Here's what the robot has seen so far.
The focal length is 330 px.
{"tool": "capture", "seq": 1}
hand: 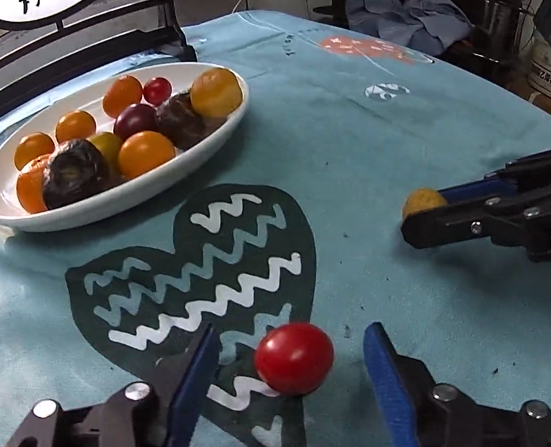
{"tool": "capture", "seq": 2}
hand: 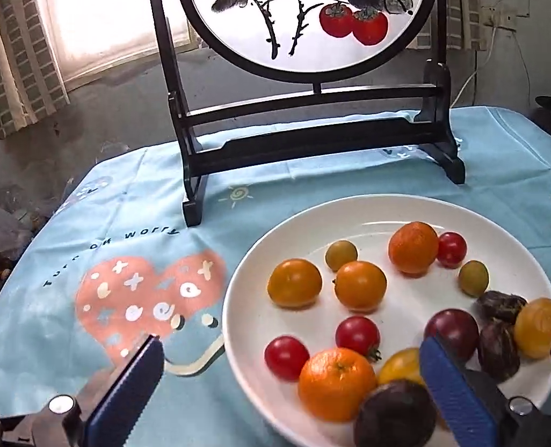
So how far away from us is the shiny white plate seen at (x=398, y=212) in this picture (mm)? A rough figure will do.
309 mm.
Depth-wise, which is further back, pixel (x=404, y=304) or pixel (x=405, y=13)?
Pixel (x=405, y=13), I'd say.
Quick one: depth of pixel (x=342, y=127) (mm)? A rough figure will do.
Around 417 mm.
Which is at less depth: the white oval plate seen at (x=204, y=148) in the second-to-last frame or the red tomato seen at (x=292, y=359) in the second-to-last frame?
Looks like the red tomato.
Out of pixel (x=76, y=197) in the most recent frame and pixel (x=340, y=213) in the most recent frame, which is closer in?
Pixel (x=340, y=213) in the most recent frame is closer.
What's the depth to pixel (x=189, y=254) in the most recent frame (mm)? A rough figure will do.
324 mm from the camera.
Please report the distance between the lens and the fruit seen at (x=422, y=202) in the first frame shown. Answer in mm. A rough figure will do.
155 mm, roughly.
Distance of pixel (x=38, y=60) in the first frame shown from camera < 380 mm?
No.
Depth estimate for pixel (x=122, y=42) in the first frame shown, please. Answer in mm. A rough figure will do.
That's 418 mm.
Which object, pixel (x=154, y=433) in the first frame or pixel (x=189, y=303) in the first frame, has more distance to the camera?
Pixel (x=189, y=303) in the first frame is farther.
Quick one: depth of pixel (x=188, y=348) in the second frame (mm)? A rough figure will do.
That's 236 mm.
